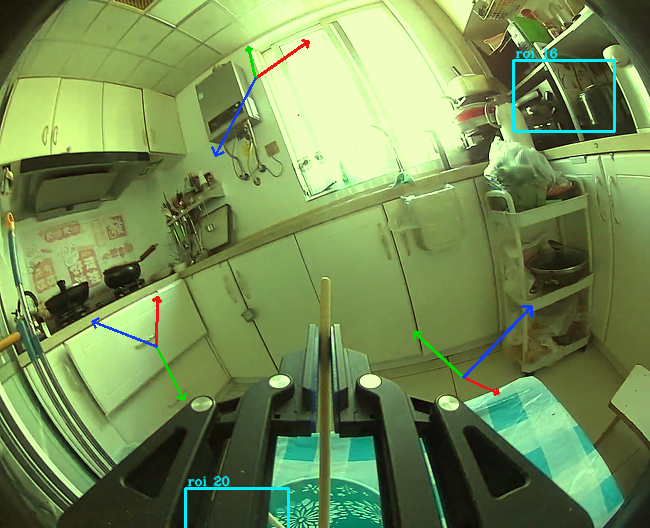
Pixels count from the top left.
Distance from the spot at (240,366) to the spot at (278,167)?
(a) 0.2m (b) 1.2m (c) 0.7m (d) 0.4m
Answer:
(b) 1.2m
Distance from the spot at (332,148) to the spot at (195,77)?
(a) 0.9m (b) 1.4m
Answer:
(b) 1.4m
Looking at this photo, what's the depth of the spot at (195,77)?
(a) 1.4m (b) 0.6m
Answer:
(a) 1.4m
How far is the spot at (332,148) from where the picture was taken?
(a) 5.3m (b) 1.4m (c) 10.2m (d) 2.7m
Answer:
(b) 1.4m
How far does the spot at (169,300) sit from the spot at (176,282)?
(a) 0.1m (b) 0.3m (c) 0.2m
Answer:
(a) 0.1m
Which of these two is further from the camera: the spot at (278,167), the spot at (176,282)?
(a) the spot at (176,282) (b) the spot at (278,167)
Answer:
(b) the spot at (278,167)
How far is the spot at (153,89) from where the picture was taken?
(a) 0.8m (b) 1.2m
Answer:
(b) 1.2m
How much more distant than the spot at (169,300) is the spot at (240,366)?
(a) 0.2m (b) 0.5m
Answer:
(a) 0.2m
